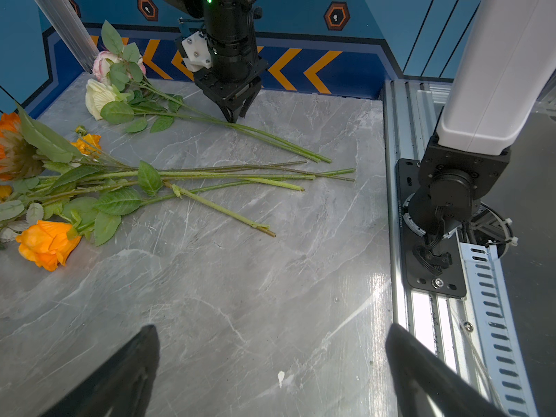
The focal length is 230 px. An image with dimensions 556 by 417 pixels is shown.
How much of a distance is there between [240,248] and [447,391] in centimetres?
28.5

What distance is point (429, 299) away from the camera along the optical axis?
29.7 cm

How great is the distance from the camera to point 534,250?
32.2 cm

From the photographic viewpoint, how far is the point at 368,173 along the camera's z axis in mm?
390

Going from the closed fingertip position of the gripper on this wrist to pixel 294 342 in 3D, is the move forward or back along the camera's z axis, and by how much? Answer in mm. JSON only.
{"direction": "forward", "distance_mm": 182}

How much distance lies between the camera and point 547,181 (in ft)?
1.224

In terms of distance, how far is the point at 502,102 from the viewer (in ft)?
0.605

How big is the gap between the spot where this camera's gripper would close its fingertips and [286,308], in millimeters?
211

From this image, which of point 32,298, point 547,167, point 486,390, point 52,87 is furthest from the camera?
point 52,87

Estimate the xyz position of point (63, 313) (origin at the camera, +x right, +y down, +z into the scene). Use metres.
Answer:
(-0.276, 0.126, 0.297)

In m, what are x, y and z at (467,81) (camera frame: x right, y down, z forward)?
(0.149, -0.093, 0.186)

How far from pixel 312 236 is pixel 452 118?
0.661ft

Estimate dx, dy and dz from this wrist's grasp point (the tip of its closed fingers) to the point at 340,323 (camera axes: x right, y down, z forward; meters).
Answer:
(0.077, 0.080, 0.191)

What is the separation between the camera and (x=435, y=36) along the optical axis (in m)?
0.429

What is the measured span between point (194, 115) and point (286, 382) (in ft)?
1.483

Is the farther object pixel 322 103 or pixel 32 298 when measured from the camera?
pixel 322 103

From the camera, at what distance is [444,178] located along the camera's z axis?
0.233m

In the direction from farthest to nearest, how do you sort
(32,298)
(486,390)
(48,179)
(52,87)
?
1. (52,87)
2. (48,179)
3. (32,298)
4. (486,390)

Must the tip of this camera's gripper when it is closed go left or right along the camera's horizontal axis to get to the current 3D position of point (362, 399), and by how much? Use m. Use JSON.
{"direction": "right", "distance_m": 0.092}

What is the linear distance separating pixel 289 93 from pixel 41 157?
0.436 metres

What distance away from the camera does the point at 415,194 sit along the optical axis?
1.066 feet

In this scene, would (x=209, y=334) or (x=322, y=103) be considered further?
(x=322, y=103)

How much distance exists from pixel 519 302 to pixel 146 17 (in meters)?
0.791

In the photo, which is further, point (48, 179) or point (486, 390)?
point (48, 179)

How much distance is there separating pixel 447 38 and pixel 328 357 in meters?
0.537

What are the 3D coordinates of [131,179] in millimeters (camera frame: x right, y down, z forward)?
(-236, -43, 371)

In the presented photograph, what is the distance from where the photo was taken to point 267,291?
0.304 meters
